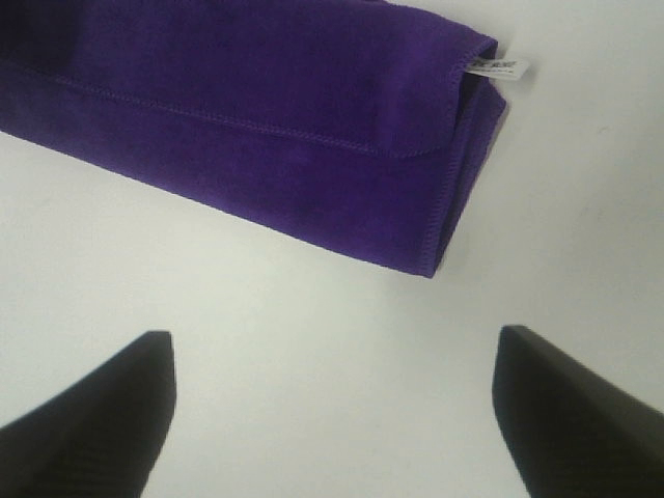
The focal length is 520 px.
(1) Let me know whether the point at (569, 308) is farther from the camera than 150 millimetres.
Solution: yes
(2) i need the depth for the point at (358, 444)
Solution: 29.2 centimetres
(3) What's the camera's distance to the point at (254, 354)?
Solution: 29.9 centimetres
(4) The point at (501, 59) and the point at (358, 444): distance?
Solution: 21.9 centimetres
